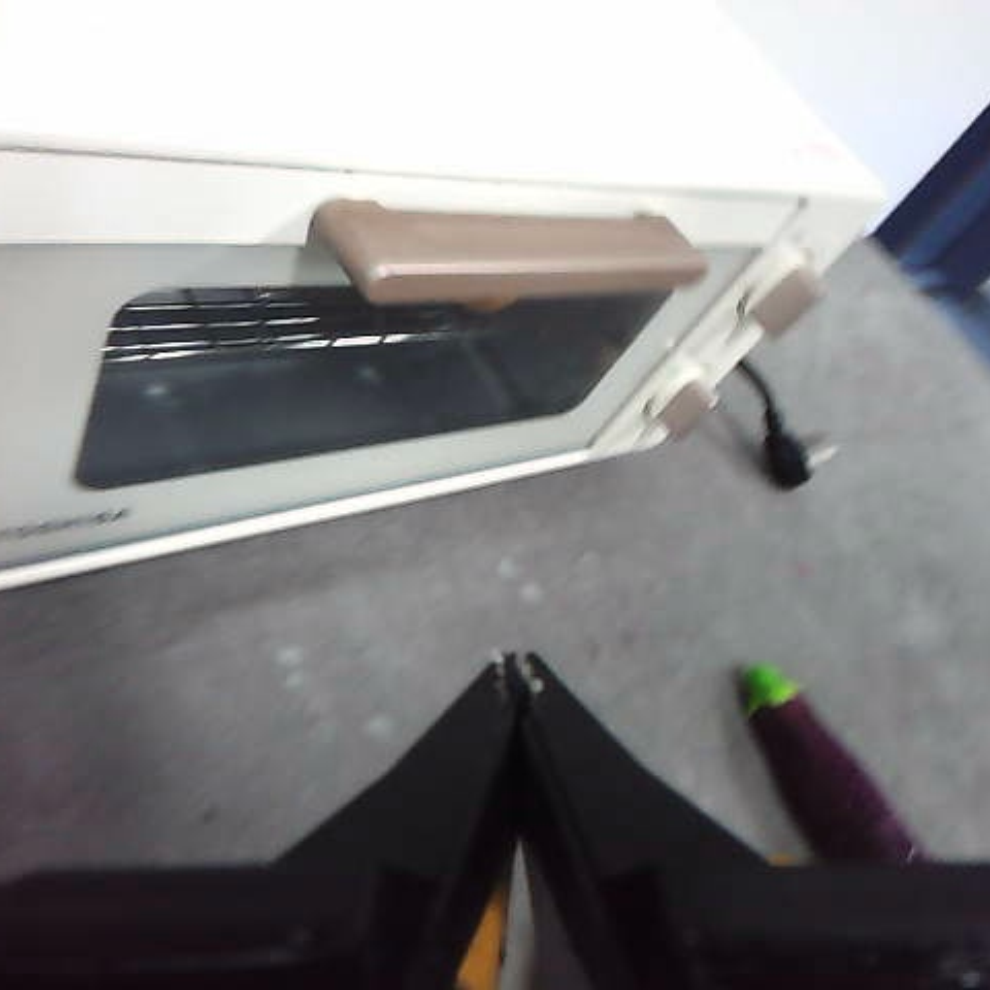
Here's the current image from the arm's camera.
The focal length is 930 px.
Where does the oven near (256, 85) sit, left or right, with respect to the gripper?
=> Left.
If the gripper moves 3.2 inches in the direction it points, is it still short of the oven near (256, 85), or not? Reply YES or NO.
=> YES.
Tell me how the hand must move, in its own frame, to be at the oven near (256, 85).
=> Left: 2.5 inches / up: 3.3 inches / forward: 5.5 inches.
